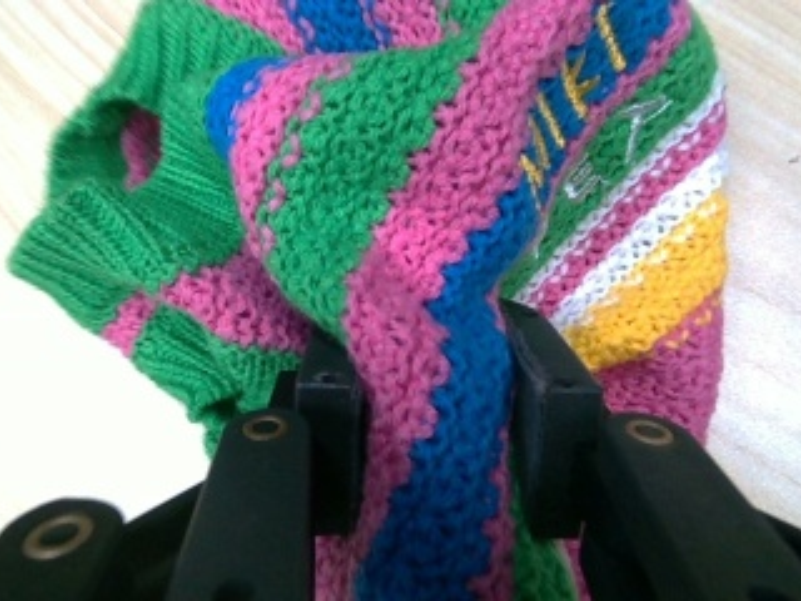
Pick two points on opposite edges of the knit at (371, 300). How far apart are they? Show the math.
Real span ~ 12.2 cm
Edges: (53, 300), (722, 300)
Apparent span = 722 - 53 = 669 px
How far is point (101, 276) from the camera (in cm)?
10.1
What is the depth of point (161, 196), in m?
0.10
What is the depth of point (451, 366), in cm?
7.3
